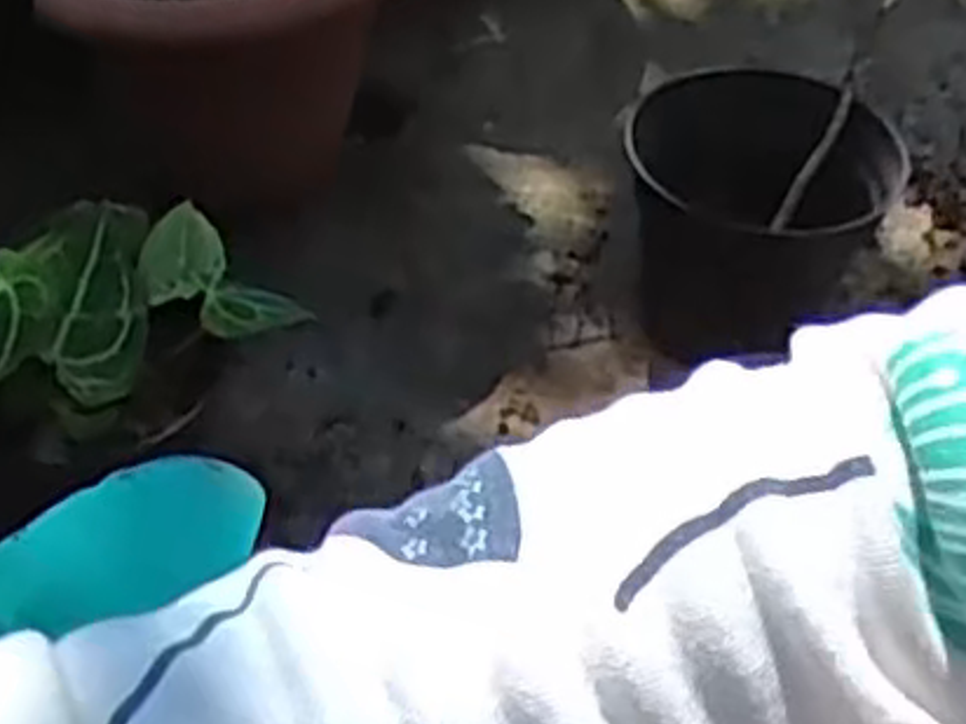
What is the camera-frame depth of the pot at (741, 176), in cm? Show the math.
Opposite edges: (762, 69), (762, 356)
Actual size parallel to the image plane ≈ 16.0 cm
Size in pixels = 356 - 69 = 287 px
Focal length ≈ 1450 px
Depth = focal length × actual size / size in pixels = 1450 × 16.0 / 287 = 80.8 cm
